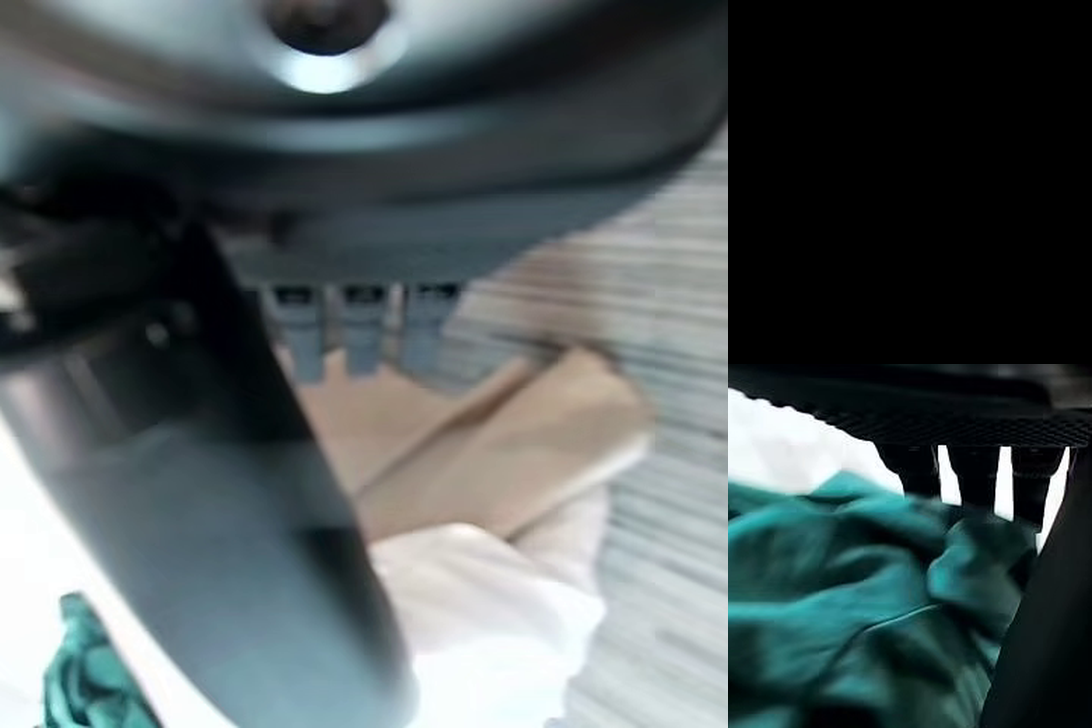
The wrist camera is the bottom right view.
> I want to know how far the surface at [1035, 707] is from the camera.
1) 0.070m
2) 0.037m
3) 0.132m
1)
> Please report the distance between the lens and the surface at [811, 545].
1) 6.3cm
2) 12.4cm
2)
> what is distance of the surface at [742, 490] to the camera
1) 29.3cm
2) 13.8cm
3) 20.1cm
2)
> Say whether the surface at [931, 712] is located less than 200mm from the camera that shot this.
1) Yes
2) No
1)
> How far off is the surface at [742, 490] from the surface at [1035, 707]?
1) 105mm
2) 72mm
1)
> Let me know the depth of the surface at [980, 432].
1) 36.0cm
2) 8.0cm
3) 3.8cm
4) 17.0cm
2)
